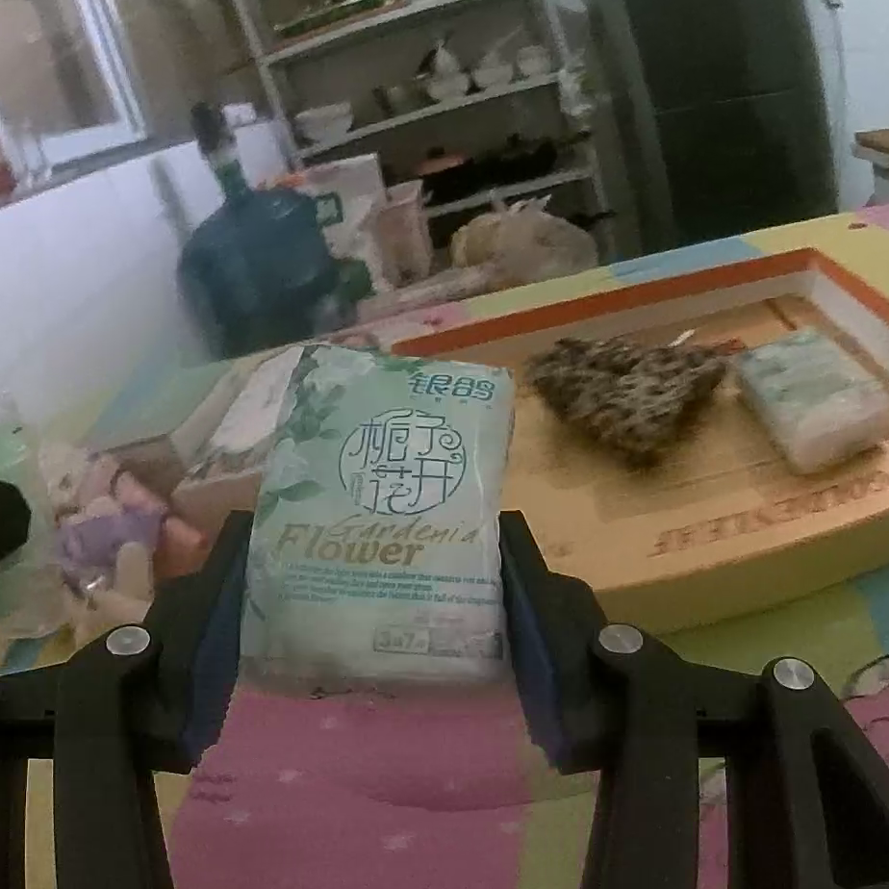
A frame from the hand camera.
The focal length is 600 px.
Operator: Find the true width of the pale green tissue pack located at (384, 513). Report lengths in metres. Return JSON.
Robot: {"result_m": 0.045}
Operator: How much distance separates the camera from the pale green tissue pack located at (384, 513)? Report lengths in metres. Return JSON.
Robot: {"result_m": 0.104}
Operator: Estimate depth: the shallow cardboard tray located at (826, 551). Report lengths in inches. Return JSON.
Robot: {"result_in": 5.7}
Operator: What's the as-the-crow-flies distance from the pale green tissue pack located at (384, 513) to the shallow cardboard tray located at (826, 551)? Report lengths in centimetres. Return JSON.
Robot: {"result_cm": 15.4}
